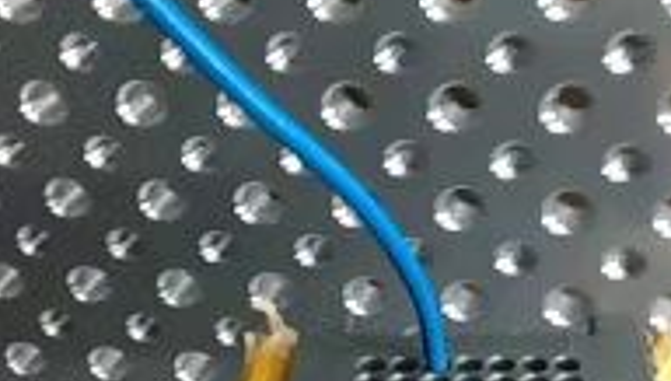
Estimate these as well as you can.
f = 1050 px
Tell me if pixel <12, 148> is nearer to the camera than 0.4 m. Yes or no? Yes
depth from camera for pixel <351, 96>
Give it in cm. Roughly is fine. The depth is 19 cm.
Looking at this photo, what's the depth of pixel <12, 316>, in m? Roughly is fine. Estimated at 0.24 m.
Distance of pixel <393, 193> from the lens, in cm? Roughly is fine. Pixel <393, 193> sits about 20 cm away.
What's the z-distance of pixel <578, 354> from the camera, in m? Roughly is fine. It's roughly 0.12 m from the lens.
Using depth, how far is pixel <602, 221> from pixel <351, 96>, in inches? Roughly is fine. I get 2 in.
